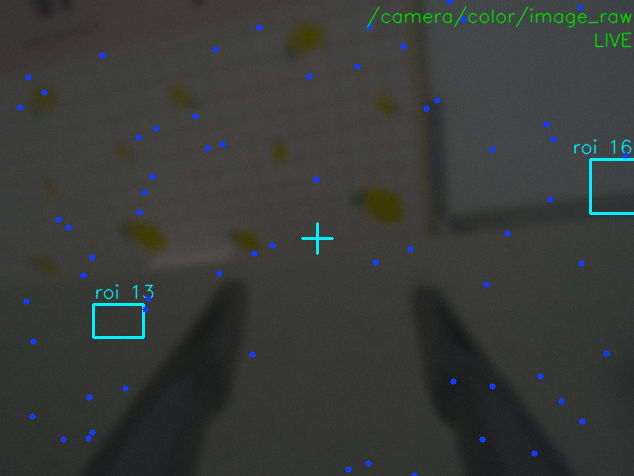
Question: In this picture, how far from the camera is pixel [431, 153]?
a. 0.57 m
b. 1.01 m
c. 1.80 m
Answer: b

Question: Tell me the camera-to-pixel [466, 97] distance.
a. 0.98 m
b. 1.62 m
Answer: a

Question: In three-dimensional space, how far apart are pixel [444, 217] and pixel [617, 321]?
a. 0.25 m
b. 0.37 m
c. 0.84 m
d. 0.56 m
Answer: c

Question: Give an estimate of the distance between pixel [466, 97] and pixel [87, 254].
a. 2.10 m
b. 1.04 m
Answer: b

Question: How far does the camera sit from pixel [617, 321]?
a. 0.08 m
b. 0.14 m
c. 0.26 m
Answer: c

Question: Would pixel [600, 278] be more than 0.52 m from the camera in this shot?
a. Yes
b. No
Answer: b

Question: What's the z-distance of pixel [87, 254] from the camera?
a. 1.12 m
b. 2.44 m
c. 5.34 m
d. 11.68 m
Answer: a

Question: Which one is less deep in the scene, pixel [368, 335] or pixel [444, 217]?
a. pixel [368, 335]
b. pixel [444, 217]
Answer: a

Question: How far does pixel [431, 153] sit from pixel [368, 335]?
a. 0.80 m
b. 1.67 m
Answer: a

